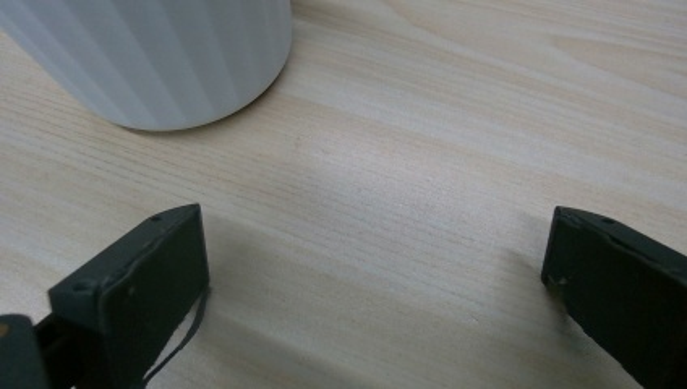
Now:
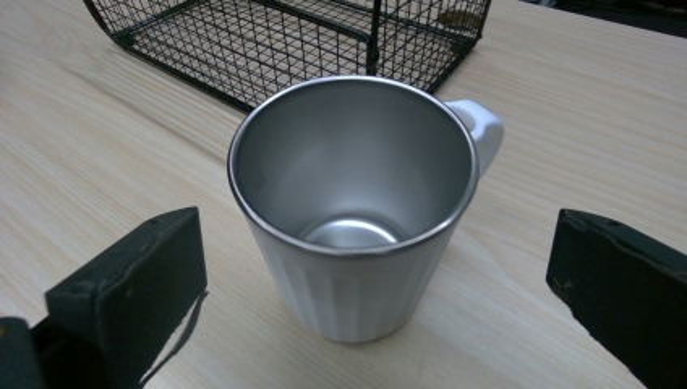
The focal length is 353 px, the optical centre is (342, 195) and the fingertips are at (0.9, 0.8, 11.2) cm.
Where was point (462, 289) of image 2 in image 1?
[350, 48]
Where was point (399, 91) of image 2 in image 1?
out of view
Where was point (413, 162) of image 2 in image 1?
out of view
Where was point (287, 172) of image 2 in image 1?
out of view
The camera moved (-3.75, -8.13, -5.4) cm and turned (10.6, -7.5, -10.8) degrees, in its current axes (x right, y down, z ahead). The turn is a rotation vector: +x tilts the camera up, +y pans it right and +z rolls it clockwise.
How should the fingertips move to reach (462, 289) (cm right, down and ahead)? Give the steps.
In image 1: (350, 48)
Lens distortion: small
Without the rotation = (350, 48) rotated by (-10.6, 7.5, 10.8) degrees = (415, 126)
Disparity in y = 126 − 289 = -163 px
Pixels from centre = 126 − 195 = -69 px
Depth = (focal length × move down − pixels from centre × move ahead) / disparity = (353 × (-8.13) − (-69) × (-5.4)) / (-163) = (-2869.89 − 372.6) / (-163) = -3242.49 / (-163) = 19.9 cm
Right of the camera = (x − centre x) × depth / focal length = (462 − 342) × 19.9 / 353 = 6.8 cm
Down from the camera = (y − centre y) × depth / focal length = (289 − 195) × 19.9 / 353 = 5.3 cm
From the fingertips = (right, down, depth) − fingertips = (6.8, 5.3, 19.9) − (0.9, 0.8, 11.2) = (5.9, 4.5, 8.7) cm
If I closed now, would that point be between the fingertips? no
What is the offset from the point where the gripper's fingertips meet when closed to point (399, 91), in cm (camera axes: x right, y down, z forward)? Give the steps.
In image 1: out of view, so can't triangulate
Depth by eye ≈ 14.8 cm
Right of the camera = (x − centre x) × depth / focal length = (399 − 342) × 14.8 / 353 = 2.4 cm
Down from the camera = (y − centre y) × depth / focal length = (91 − 195) × 14.8 / 353 = -4.4 cm
From the fingertips = (right, down, depth) − fingertips = (2.4, -4.4, 14.8) − (0.9, 0.8, 11.2) = (1.5, -5.2, 3.6) cm
If I closed now, would that point be between the fingertips? no
